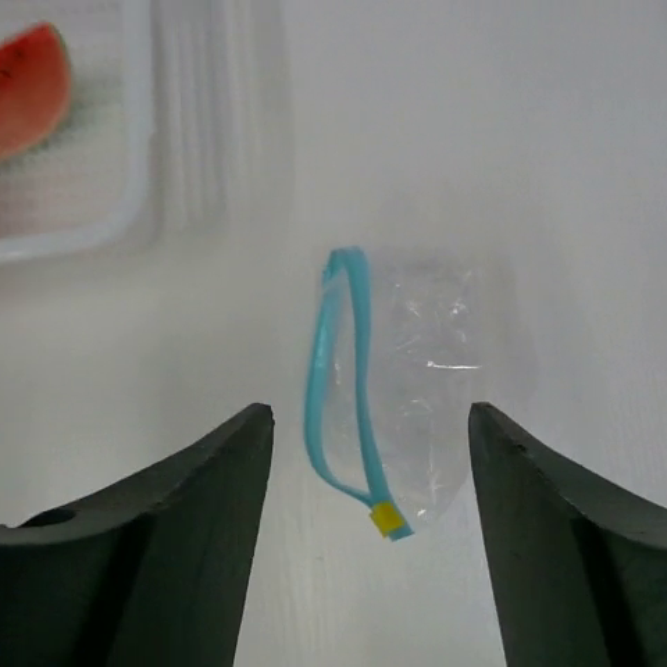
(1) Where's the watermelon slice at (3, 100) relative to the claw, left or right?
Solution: Going by the photo, left.
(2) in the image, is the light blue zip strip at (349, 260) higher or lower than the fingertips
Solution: The light blue zip strip at (349, 260) is higher in the image.
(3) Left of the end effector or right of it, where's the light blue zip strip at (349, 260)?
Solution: I'm going with left.
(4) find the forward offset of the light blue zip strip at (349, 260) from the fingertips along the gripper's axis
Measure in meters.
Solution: That'd be 0.205 meters.
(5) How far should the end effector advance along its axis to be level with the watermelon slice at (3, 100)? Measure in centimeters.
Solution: 27.6 centimeters or so.
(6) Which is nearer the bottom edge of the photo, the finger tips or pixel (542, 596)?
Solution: Pixel (542, 596) is nearer the bottom of the photo than the finger tips.
